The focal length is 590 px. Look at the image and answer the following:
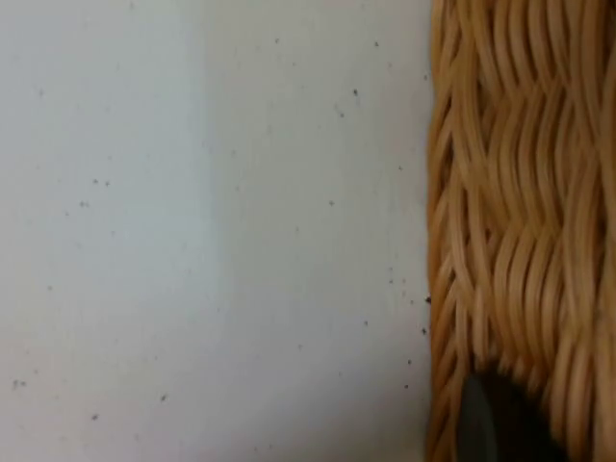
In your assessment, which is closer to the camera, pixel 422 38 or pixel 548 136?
pixel 548 136

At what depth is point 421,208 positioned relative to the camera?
4.84 inches

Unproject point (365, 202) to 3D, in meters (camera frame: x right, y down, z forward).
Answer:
(0.011, -0.008, 0.117)

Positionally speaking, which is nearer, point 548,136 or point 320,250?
point 548,136

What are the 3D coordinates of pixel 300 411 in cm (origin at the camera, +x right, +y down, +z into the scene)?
(-0.2, 3.3, 11.4)

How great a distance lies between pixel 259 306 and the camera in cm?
11.3

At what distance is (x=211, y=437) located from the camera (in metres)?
0.107

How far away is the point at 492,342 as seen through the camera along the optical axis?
4.34 inches

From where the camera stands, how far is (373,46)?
11.5cm

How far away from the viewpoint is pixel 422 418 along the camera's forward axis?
0.392 feet

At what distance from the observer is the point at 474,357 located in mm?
114

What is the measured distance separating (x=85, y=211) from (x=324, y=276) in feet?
0.151

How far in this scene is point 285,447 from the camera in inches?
4.45

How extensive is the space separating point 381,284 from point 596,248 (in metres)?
0.044

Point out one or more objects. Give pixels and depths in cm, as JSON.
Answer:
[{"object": "wicker wall", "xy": [520, 192], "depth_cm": 10.2}]

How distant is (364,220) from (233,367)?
1.49 inches

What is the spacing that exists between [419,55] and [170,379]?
0.080 meters
